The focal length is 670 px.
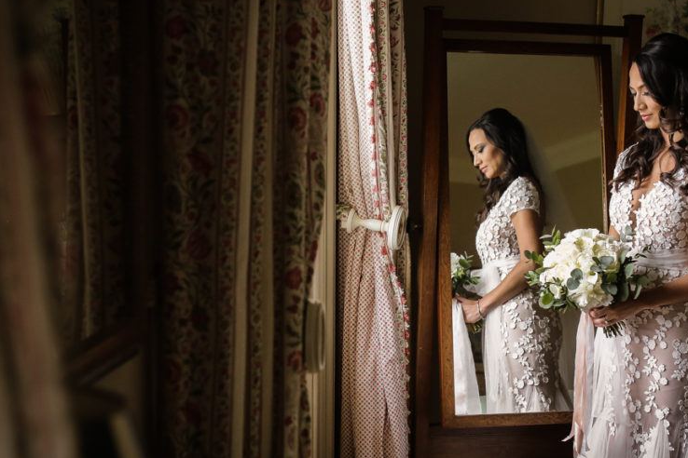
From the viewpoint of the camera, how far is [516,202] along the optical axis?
2477mm

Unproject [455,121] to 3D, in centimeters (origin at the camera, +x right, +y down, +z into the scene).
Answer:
(41, -40, 247)

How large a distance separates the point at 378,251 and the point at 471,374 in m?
0.70

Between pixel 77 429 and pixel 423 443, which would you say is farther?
pixel 423 443

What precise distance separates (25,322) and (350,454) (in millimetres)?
1912

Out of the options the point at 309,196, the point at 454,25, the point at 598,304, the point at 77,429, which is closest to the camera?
the point at 77,429

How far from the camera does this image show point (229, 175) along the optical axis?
38.4 inches

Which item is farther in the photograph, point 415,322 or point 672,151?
point 415,322

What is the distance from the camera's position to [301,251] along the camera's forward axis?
113cm

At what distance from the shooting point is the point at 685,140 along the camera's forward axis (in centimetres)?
199

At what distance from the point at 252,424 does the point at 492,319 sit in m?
1.60

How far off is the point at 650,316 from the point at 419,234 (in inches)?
32.8

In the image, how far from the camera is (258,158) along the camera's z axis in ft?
3.45

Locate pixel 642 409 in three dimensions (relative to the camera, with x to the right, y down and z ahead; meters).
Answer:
(0.91, 0.55, 2.03)

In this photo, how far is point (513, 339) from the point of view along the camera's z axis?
8.19 feet

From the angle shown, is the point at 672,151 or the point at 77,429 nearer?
the point at 77,429

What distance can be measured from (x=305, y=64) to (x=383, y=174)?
36.4 inches

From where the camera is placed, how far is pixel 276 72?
1.12 m

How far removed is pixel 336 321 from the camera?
7.71 feet

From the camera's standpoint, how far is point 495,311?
250 centimetres

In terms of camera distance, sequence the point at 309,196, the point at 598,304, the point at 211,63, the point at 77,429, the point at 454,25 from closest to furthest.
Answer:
1. the point at 77,429
2. the point at 211,63
3. the point at 309,196
4. the point at 598,304
5. the point at 454,25

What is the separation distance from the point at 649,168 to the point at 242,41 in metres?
1.58

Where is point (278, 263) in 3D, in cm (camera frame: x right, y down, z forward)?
(-11, 6, 116)
